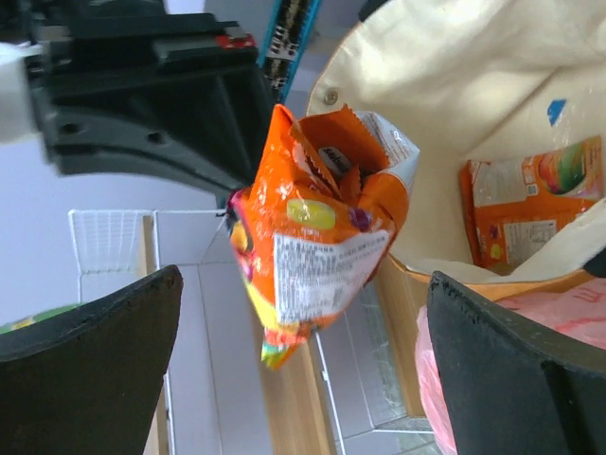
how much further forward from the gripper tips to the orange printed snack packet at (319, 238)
0.5 in.
